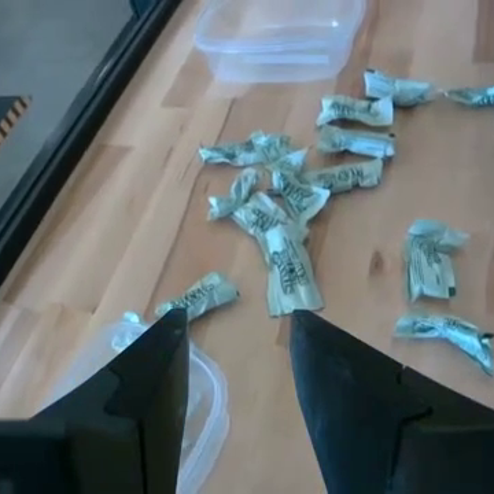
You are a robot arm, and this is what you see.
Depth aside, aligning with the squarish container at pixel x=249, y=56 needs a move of 31 millimetres to the right and 83 millimetres up.
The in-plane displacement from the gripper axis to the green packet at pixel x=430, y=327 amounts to 115 millimetres to the right and 66 millimetres down.
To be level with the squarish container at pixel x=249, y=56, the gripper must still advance 326 millimetres.
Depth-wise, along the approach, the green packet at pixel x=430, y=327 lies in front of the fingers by 117 millimetres.
